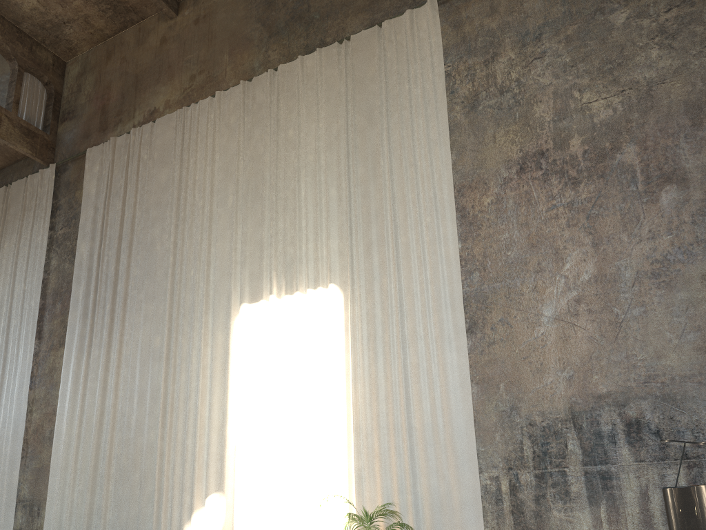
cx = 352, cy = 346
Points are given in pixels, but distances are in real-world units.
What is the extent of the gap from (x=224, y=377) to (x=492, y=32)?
6432 millimetres

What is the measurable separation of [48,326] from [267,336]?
5.52 metres

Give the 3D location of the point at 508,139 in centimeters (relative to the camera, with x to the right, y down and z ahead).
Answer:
(211, -281, 821)

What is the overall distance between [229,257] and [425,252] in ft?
11.3

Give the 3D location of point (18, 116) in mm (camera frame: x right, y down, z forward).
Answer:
(-7228, -4988, 13111)

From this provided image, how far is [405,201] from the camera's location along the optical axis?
8.52m

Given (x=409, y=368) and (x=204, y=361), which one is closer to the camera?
(x=409, y=368)

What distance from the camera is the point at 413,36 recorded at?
9187 millimetres

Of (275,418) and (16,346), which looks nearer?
(275,418)

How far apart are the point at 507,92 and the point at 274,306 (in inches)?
177

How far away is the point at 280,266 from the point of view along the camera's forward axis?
9.40 metres

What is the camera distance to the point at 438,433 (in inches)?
296

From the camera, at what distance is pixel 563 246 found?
749cm

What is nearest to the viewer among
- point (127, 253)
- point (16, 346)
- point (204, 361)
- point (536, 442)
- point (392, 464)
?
point (536, 442)

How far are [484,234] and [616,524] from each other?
387cm

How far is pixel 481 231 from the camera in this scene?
807cm

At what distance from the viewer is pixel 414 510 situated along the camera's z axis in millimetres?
7415

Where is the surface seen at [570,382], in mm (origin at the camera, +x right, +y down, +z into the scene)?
(2541, 416, 7077)

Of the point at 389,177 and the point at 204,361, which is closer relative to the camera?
the point at 389,177

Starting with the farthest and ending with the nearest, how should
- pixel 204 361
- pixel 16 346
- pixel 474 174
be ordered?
pixel 16 346, pixel 204 361, pixel 474 174

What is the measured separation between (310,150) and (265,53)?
2696 millimetres

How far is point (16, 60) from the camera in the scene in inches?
508

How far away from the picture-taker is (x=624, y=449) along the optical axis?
664cm
